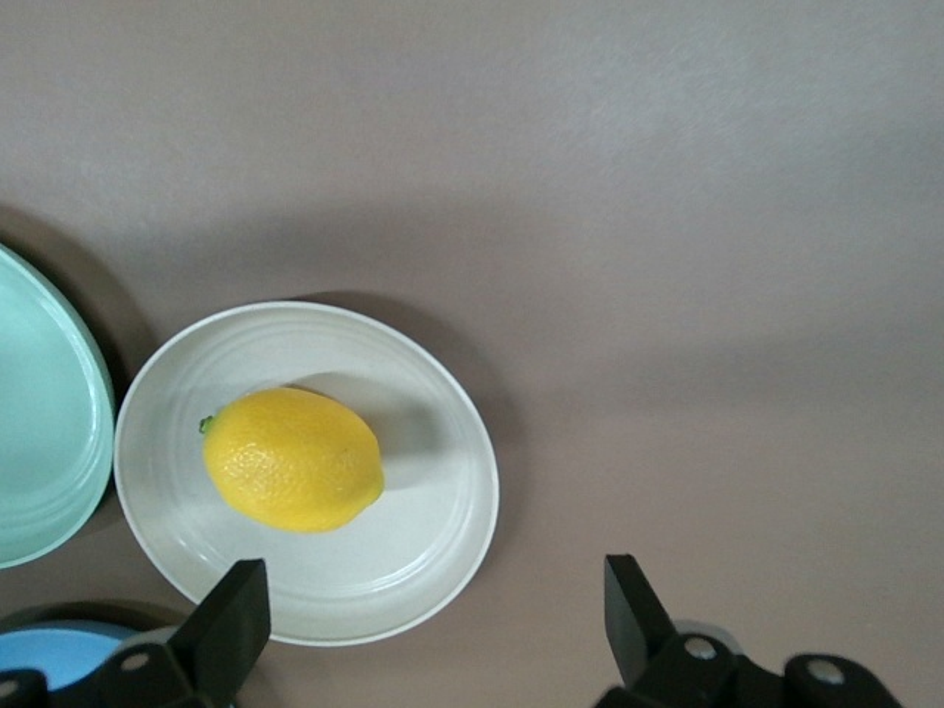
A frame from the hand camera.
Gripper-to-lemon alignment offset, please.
Approximately 65 mm to the left and 7 mm up.

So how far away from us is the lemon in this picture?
Around 240 mm.

